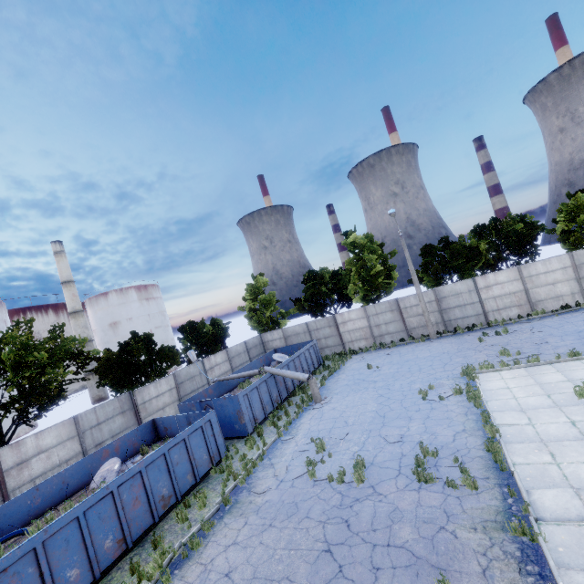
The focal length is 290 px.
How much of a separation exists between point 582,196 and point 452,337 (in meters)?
15.4

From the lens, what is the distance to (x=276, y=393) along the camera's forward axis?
18016 millimetres

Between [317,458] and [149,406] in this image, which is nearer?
[317,458]

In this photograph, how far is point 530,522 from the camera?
6.18 m

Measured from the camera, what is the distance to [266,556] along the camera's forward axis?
748 centimetres

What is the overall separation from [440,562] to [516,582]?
4.28ft

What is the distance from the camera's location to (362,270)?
27844 mm

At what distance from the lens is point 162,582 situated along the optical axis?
7.59 metres

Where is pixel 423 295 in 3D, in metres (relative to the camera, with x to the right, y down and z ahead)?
(10.75, 0.26, 23.80)

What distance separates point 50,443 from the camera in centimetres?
1357

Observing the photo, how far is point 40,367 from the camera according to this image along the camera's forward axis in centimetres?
1563

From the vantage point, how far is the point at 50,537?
7590mm

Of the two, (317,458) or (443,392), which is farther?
(443,392)

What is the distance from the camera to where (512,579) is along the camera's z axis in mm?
5305

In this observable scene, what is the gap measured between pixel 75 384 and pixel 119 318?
36574mm

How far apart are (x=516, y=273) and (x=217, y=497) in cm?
2358

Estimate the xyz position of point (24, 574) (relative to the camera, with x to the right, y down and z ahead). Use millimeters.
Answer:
(-6435, 6785, 7016)

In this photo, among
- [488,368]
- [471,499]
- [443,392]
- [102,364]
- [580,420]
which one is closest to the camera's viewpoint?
[471,499]

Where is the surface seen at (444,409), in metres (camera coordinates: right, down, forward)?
(6.27, 4.81, 11.98)

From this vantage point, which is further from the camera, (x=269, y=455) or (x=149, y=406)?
(x=149, y=406)

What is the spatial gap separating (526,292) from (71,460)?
2960 cm

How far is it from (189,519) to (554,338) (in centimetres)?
1944

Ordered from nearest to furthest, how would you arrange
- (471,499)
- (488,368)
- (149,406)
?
1. (471,499)
2. (488,368)
3. (149,406)
